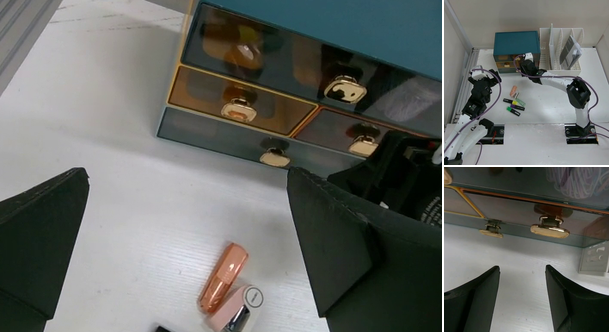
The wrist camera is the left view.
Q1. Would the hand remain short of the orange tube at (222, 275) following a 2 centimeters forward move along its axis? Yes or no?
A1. Yes

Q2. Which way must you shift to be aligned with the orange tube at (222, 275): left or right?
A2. right

